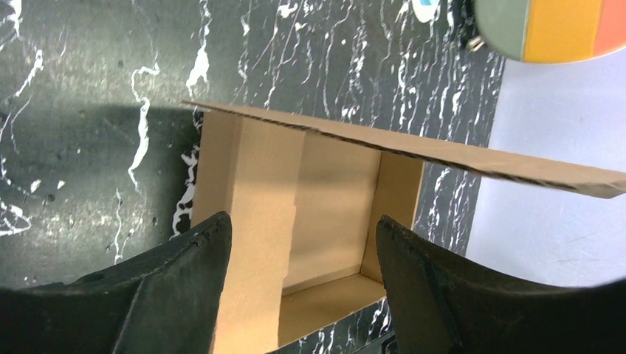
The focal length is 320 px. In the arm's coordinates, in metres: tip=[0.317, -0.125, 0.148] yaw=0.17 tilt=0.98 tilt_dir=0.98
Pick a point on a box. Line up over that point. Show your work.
Box: pixel (272, 158)
Spot straight below the gripper: (178, 174)
Error right in the picture: about 0.040 m
Error up in the picture: about 0.015 m
Picture right, in the arm's axes = (cos(yaw), sin(yaw)) = (cos(0.17), sin(0.17)) = (0.986, 0.169)
Picture up, in the arm's axes = (-sin(yaw), cos(yaw)) = (-0.169, 0.986)
Move = error right * picture right + error up * picture up = 0.040 * (0.986, 0.169) + 0.015 * (-0.169, 0.986) = (0.037, 0.022) m
Goal = tip + move = (0.317, -0.125) + (0.037, 0.022) = (0.354, -0.103) m
Length of the move = sqrt(0.037^2 + 0.022^2) = 0.043 m
Lined up before the move (within 0.02 m)? 0.043 >= 0.02, so no
